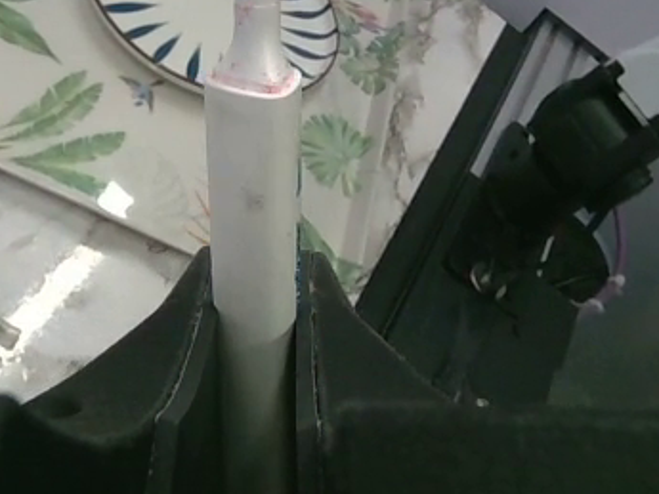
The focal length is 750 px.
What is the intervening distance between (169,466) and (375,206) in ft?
1.588

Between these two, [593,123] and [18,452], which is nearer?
[18,452]

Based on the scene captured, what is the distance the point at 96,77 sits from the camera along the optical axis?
18.88 inches

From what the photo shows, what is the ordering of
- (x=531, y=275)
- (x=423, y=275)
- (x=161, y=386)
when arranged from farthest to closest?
(x=531, y=275) → (x=423, y=275) → (x=161, y=386)

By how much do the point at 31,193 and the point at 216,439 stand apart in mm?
357

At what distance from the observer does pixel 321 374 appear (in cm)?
8.5

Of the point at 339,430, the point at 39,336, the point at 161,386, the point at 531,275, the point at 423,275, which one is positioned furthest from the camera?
the point at 531,275

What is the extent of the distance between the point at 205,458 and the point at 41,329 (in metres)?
0.326

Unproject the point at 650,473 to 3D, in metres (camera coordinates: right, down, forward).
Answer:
(0.013, 0.009, 0.032)

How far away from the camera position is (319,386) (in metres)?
0.081

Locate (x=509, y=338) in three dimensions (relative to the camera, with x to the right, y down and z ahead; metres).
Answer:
(0.128, 0.064, 0.549)

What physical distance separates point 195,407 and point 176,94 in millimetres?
444

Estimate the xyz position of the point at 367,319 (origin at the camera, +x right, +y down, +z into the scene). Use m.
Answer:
(0.025, 0.047, 0.503)

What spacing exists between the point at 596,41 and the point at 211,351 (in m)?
0.806

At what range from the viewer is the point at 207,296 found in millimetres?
112

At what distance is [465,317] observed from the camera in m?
0.541

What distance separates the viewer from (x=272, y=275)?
0.332 ft

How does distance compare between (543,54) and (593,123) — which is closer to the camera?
(593,123)

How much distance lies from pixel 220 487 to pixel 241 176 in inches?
2.03

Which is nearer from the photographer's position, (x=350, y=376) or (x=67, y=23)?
(x=350, y=376)

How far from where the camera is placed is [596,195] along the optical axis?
52.6cm

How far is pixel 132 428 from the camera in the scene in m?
0.063

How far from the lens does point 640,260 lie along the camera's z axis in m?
0.670
